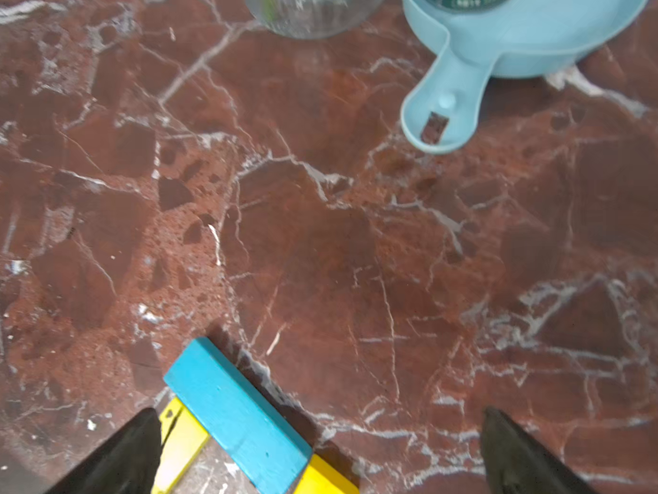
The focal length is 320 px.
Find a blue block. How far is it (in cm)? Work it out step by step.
Pixel: (231, 410)
Endpoints: (181, 355), (294, 480)
Size in pixels = √((294 − 181)² + (480 − 355)²) = 169 px
Physical size ≈ 8.9 cm
Depth = focal length × physical size ÷ size in pixels = 320 × 8.9 ÷ 169 = 16.9 cm
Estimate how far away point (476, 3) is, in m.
0.209
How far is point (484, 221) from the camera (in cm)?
19.3
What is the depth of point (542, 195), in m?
0.191
